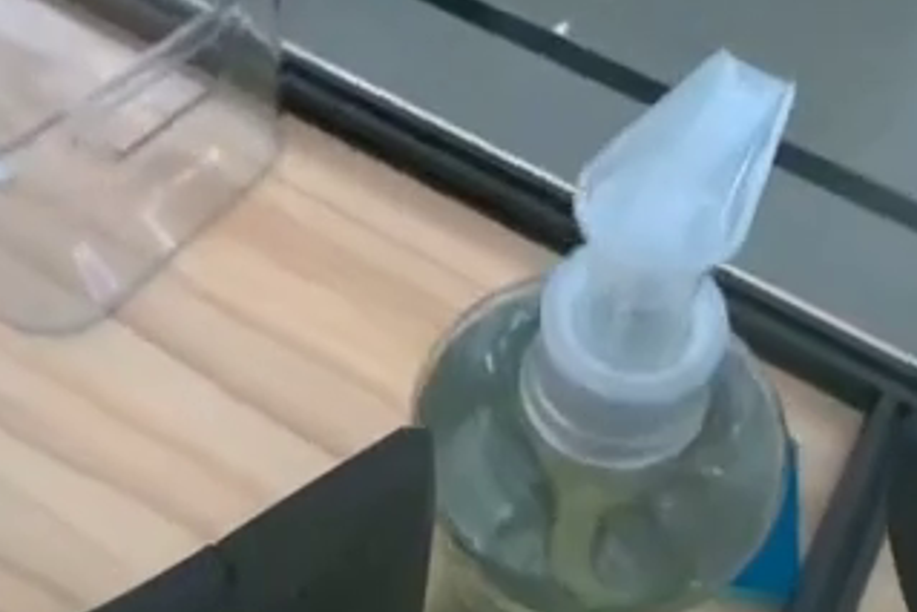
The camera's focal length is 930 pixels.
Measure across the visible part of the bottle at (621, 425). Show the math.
True size ≈ 5.8 cm
Opposite edges: (417, 422), (782, 429)
Size in pixels = √((782 − 417)² + (429 − 422)²) = 365 px
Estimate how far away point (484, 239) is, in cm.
42.2
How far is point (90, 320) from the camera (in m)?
0.374
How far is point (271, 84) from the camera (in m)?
0.410
